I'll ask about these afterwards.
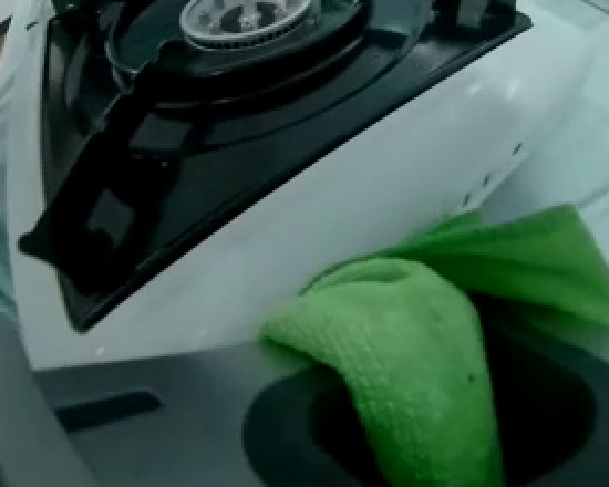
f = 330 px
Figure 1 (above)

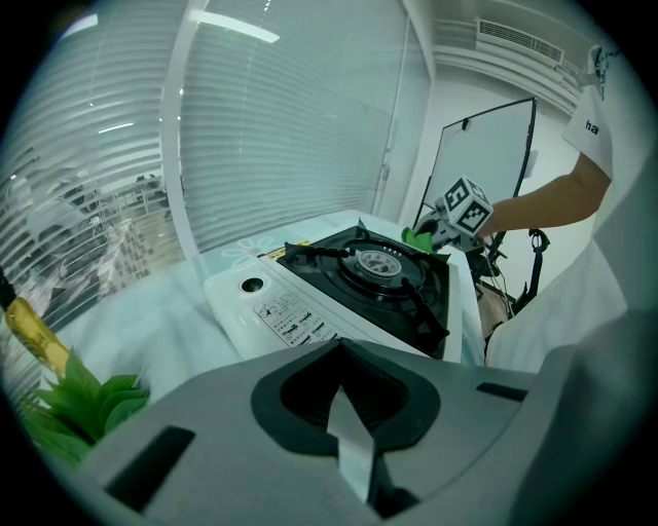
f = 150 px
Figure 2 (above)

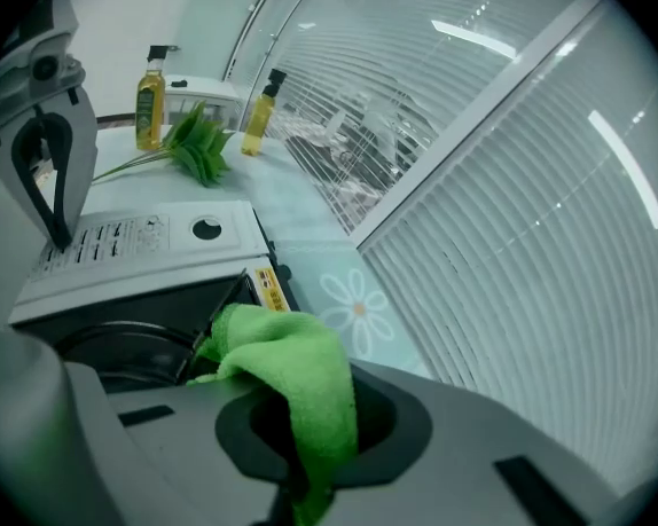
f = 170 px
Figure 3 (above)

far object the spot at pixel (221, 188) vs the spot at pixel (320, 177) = the spot at pixel (320, 177)
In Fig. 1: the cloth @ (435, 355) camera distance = 7.2 centimetres
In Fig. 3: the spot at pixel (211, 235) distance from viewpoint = 12.3 centimetres
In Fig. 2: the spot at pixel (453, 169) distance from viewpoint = 100.1 centimetres
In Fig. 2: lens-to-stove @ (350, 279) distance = 18.7 centimetres
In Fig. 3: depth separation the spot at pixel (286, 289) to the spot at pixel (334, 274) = 15.2 centimetres
